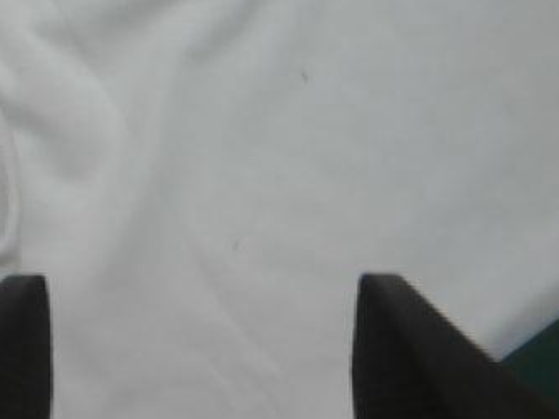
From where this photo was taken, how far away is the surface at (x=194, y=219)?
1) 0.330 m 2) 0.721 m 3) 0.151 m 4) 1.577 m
1
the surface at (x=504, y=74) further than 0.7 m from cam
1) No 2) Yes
1
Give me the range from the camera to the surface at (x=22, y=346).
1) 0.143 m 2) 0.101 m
2
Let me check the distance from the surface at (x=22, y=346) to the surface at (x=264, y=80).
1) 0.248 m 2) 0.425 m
1
